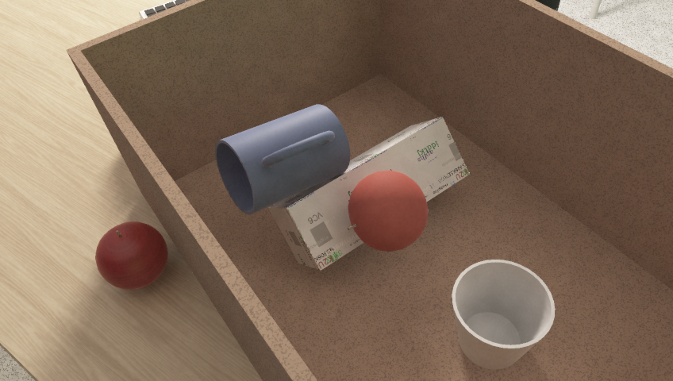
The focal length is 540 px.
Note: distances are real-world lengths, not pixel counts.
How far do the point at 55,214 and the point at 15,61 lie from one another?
392 millimetres

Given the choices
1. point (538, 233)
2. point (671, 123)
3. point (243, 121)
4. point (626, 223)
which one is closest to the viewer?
point (671, 123)

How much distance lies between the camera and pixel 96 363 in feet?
1.818

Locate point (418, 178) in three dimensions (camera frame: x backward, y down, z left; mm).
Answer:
(-591, -13, -90)

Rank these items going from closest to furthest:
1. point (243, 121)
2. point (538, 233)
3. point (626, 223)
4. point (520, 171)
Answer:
point (626, 223)
point (538, 233)
point (520, 171)
point (243, 121)

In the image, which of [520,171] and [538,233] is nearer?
[538,233]

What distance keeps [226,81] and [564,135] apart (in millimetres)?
395

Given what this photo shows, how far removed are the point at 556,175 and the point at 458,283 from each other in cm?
21.2

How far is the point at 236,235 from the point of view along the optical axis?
0.645 meters

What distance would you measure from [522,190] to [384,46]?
28.7cm

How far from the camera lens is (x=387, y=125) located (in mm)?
750

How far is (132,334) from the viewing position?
0.572 meters

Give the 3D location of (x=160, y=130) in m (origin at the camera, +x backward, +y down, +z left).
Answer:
(-0.649, -0.072, 0.211)

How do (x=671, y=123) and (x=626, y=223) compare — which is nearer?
(x=671, y=123)

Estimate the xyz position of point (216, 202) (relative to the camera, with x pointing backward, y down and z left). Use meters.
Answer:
(-0.680, 0.015, 0.151)

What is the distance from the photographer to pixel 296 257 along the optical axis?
60.6cm

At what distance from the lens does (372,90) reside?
2.635 ft

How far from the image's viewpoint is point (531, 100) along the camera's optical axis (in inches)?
23.32

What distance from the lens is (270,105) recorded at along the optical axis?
73.0cm

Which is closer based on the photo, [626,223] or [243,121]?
[626,223]

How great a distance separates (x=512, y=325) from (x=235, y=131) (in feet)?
1.368

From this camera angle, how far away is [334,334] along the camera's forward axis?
55.3cm

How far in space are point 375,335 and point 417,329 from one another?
42mm
